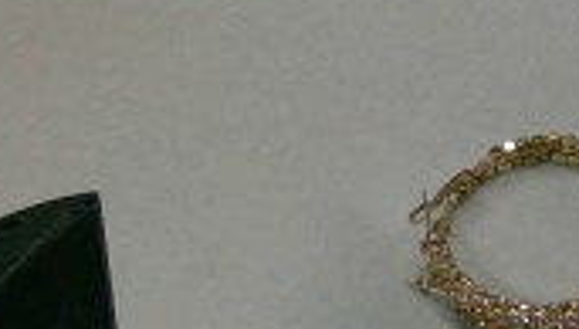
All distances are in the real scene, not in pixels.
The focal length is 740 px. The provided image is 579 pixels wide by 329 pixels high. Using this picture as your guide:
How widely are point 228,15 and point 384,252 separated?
0.10m

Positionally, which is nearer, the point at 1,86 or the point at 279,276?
the point at 279,276

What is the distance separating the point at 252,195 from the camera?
0.543 ft

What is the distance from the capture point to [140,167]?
0.601 ft

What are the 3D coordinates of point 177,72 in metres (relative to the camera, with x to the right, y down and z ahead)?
(-0.029, -0.024, 0.202)

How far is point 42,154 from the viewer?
19.9 cm

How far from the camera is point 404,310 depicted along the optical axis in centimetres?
13.4

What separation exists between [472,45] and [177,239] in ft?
0.27

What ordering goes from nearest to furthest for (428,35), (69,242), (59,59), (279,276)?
(69,242), (279,276), (428,35), (59,59)

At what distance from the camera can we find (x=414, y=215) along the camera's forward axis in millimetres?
147

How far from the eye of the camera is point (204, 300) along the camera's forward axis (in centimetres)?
15.2

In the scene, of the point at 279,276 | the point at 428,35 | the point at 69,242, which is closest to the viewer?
the point at 69,242

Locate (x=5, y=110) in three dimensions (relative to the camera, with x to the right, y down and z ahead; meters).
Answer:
(-0.077, -0.015, 0.216)

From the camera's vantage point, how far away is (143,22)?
0.729 ft

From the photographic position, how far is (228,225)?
162 millimetres

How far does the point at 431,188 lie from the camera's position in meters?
0.15

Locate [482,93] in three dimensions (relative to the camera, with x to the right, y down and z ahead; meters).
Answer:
(0.043, -0.016, 0.161)

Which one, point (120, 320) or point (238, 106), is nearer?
point (120, 320)

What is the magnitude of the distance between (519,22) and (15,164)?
13.2 centimetres

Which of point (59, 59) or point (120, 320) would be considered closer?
point (120, 320)

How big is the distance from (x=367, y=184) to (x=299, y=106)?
3.2 cm

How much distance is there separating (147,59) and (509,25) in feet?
0.33

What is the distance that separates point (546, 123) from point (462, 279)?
0.142 ft
